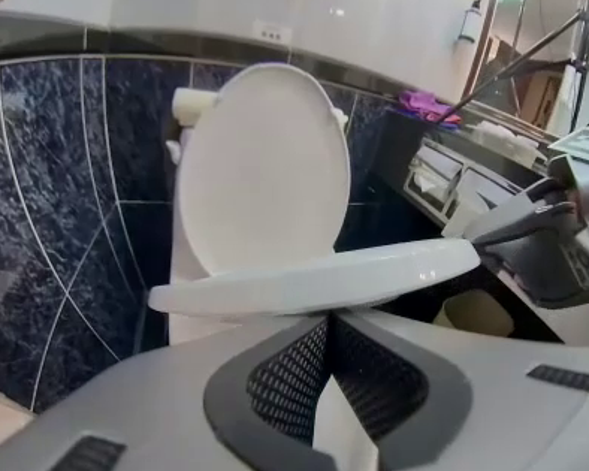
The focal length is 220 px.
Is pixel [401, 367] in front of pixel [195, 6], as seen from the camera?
Yes
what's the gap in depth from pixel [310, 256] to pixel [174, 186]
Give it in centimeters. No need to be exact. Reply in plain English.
8 centimeters behind.
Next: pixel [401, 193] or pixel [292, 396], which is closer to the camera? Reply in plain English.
pixel [292, 396]
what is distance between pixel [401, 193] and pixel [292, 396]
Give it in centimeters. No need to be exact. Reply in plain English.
About 64 centimeters, straight-line.
